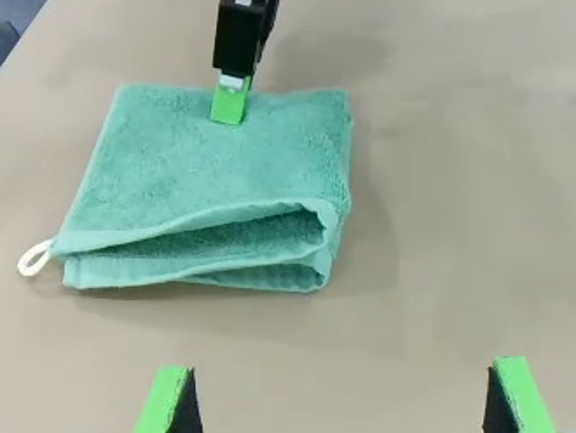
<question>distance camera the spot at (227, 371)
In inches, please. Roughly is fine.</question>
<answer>13 in</answer>
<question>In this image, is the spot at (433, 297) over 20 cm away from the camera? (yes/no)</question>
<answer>yes</answer>
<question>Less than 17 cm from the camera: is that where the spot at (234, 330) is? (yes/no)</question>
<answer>no</answer>
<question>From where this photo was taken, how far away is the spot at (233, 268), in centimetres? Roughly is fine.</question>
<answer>37 cm</answer>
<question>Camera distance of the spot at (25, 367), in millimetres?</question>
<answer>336 mm</answer>
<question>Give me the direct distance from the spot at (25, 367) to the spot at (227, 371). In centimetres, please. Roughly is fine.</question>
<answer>12 cm</answer>
